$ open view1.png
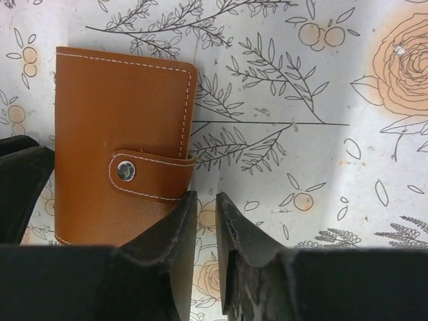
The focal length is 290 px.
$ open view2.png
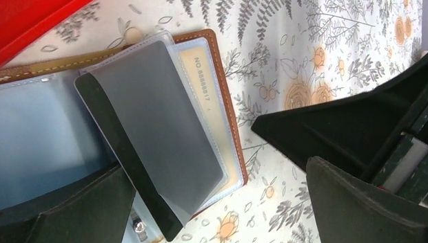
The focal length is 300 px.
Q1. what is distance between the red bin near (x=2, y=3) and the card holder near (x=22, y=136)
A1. 5.1 cm

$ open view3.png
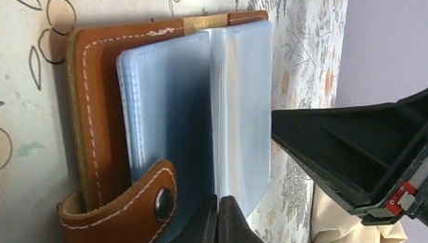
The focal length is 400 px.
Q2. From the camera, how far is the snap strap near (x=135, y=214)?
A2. 9.9 cm

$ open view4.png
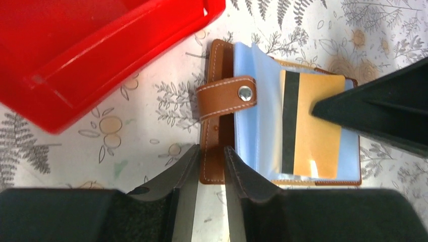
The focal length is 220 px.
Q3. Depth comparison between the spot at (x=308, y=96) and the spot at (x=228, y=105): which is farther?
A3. the spot at (x=308, y=96)

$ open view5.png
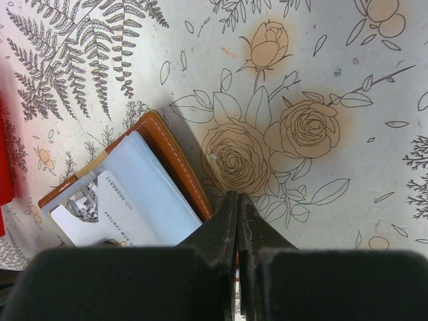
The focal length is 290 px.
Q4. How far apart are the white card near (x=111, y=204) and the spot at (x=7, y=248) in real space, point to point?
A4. 19.8 cm

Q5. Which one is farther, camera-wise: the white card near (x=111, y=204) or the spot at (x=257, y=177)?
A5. the white card near (x=111, y=204)

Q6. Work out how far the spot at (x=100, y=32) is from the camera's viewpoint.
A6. 16.2 cm

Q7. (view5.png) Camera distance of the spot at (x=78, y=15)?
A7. 16.5 cm

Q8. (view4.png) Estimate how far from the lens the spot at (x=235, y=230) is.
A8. 8.2 cm

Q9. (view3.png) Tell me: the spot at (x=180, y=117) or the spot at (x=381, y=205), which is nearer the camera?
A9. the spot at (x=180, y=117)

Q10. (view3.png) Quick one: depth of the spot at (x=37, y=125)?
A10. 9.4 cm

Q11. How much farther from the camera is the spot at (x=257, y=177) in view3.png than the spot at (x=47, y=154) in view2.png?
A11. 8.5 cm

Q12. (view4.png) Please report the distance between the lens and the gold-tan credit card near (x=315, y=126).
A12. 17.6 cm

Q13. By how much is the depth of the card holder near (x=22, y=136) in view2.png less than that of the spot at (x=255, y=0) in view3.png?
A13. 11.2 cm

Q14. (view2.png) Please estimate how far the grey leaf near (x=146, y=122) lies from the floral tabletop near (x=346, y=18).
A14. 26.6 cm

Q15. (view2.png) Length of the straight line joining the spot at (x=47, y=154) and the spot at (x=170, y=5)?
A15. 10.0 cm

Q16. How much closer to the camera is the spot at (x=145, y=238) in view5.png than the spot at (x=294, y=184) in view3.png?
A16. 22.0 cm

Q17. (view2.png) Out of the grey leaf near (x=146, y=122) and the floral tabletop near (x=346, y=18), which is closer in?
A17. the grey leaf

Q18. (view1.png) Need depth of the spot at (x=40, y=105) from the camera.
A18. 16.6 cm

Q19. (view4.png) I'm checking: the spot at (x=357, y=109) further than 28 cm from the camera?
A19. no

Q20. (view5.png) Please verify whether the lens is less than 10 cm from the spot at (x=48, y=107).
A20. no

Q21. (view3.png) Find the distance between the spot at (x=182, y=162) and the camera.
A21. 13.5 cm

